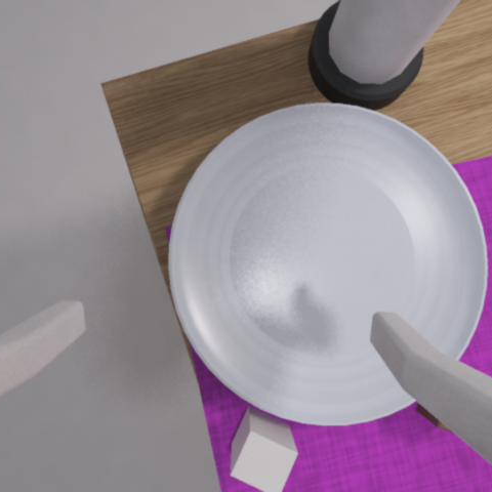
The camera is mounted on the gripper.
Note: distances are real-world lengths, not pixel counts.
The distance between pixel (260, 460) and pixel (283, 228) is 6.3 in.
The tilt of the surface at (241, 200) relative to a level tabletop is 20 deg.
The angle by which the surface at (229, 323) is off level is 22 deg.
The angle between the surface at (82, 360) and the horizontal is 0 deg.
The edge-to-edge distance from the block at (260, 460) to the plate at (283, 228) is 0.4 in.
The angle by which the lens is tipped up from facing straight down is 5 deg.
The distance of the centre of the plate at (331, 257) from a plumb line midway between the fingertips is 3.0 in.
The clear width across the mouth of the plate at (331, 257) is 9.0 in.
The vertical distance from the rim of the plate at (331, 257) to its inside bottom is 0.9 in.
